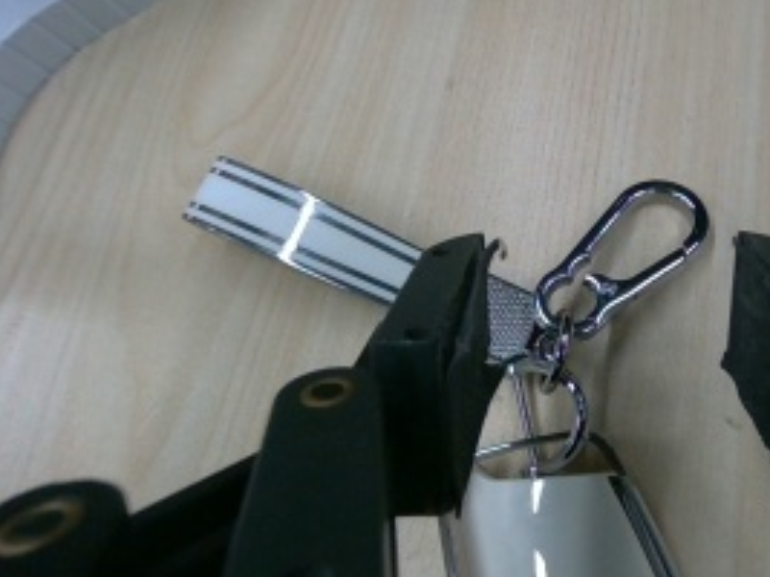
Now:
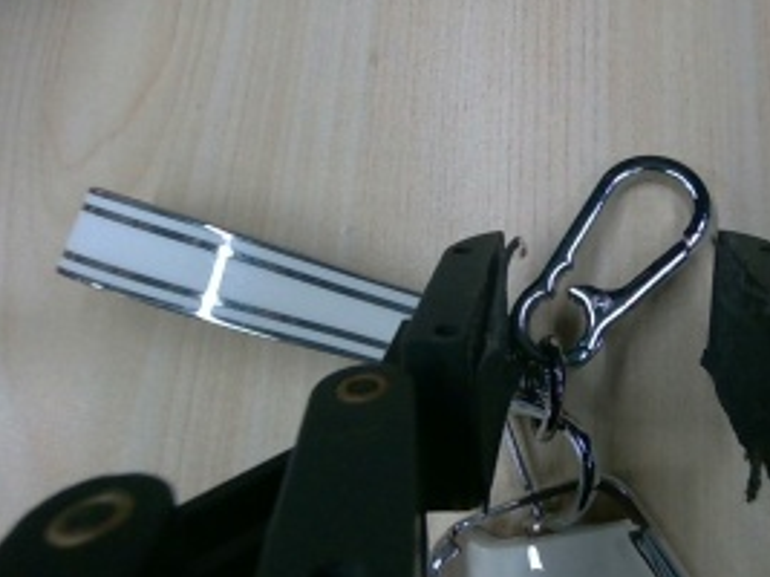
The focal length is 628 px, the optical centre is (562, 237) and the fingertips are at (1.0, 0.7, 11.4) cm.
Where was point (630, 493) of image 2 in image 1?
[614, 446]
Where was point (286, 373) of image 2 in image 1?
[343, 324]
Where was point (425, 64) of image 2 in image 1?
[490, 93]
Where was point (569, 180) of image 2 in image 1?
[596, 193]
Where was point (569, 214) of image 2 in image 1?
[591, 220]
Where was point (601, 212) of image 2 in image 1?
[617, 220]
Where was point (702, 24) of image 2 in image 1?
[718, 81]
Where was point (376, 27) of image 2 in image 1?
[455, 61]
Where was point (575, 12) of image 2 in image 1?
[616, 64]
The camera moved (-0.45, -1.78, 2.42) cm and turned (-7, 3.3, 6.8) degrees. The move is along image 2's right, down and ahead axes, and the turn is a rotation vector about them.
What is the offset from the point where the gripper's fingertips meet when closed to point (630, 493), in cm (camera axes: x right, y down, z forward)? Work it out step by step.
Same point in image 1: (614, 446)
Lens distortion: small
Without the rotation = (614, 446) rotated by (7, -3.3, -6.8) degrees = (596, 358)
Parallax in y = 358 − 493 = -135 px
Pixels from centre = 358 − 237 = 121 px
Depth = (focal length × move down − pixels from centre × move ahead) / parallax = (628 × (-1.78) − 121 × 2.42) / (-135) = (-1117.84 − 292.82) / (-135) = -1410.66 / (-135) = 10.4 cm
Right of the camera = (x − centre x) × depth / focal length = (630 − 562) × 10.4 / 628 = 1.1 cm
Down from the camera = (y − centre y) × depth / focal length = (493 − 237) × 10.4 / 628 = 4.2 cm
From the fingertips = (right, down, depth) − fingertips = (1.1, 4.2, 10.4) − (1.0, 0.7, 11.4) = (0.1, 3.5, -1.0) cm
Between the fingers? no
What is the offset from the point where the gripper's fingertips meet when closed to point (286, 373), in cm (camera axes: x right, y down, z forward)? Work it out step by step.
Same point in image 1: (343, 324)
Lens distortion: small
Without the rotation = (343, 324) rotated by (7, -3.3, -6.8) degrees = (312, 276)
Parallax in y = 276 − 373 = -97 px
Pixels from centre = 276 − 237 = 39 px
Depth = (focal length × move down − pixels from centre × move ahead) / parallax = (628 × (-1.78) − 39 × 2.42) / (-97) = (-1117.84 − 94.38) / (-97) = -1212.22 / (-97) = 12.5 cm
Right of the camera = (x − centre x) × depth / focal length = (286 − 562) × 12.5 / 628 = -5.5 cm
Down from the camera = (y − centre y) × depth / focal length = (373 − 237) × 12.5 / 628 = 2.7 cm
From the fingertips = (right, down, depth) − fingertips = (-5.5, 2.7, 12.5) − (1.0, 0.7, 11.4) = (-6.5, 2.0, 1.1) cm
Between the fingers? no
